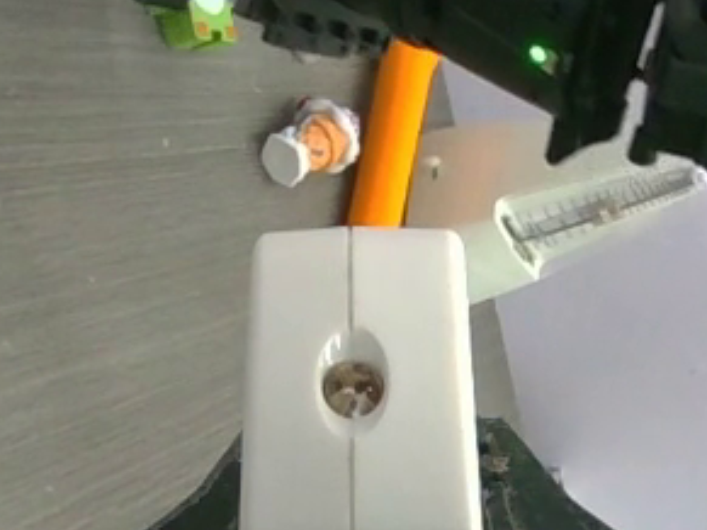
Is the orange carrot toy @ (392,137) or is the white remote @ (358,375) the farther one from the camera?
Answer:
orange carrot toy
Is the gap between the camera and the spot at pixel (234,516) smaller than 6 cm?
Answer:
No
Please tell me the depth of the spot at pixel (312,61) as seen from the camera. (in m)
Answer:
0.644
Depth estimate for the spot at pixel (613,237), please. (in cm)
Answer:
71.6
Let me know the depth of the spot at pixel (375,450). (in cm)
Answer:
8.6
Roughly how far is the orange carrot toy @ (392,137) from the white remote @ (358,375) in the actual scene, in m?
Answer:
0.578
